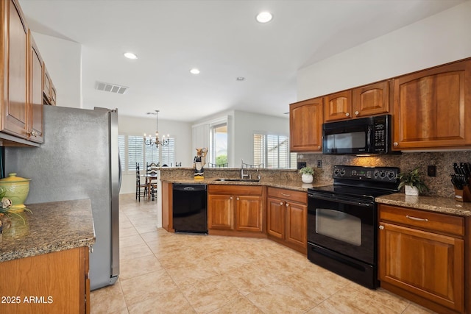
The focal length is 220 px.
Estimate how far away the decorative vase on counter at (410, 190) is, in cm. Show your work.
Opposite edges: (404, 190), (418, 190)
Actual size ≈ 14.6 cm
Size in the image = 418 − 404 = 14 px
Depth = focal length × actual size / size in the image = 220 × 14.6 / 14 = 229.4 cm
